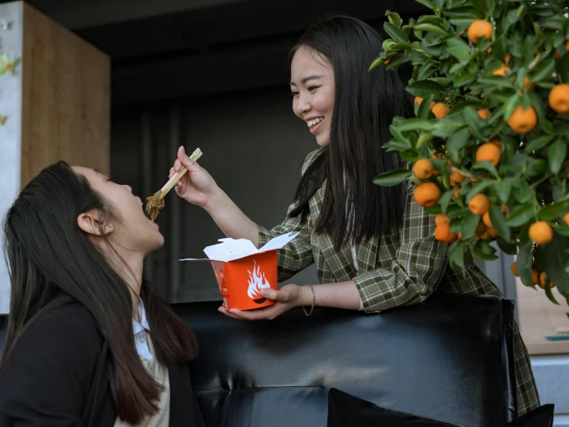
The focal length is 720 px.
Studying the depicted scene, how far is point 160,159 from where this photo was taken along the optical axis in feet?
20.5

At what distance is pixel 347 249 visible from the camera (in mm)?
1746

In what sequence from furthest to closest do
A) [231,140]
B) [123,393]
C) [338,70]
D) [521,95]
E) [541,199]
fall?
[231,140], [338,70], [123,393], [541,199], [521,95]

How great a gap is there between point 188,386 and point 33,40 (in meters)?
2.76

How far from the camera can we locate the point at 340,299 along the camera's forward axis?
1535 mm

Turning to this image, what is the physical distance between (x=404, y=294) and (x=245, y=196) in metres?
4.51

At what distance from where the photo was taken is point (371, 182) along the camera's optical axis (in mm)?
1675

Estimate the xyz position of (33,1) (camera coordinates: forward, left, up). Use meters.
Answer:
(4.60, 1.60, 1.36)

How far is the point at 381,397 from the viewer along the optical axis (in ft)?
4.65

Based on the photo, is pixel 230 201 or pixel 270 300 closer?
pixel 270 300

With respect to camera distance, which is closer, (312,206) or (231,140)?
(312,206)

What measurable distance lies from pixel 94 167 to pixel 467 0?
3.43 m

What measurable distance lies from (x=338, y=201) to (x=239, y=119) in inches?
175

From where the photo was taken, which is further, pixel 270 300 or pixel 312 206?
pixel 312 206

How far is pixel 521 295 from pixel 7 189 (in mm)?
2524

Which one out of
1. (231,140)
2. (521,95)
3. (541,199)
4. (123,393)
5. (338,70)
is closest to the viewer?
(521,95)

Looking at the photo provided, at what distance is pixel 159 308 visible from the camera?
5.21 ft

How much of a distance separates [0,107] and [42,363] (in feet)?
8.91

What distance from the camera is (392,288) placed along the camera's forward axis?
152 cm

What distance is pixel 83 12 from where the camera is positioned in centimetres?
460

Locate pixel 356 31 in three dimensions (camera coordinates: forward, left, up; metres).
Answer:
(1.83, -0.18, 0.46)

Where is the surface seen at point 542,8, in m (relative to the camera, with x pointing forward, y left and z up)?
(0.89, -0.31, 0.25)

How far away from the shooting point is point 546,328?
3365 mm
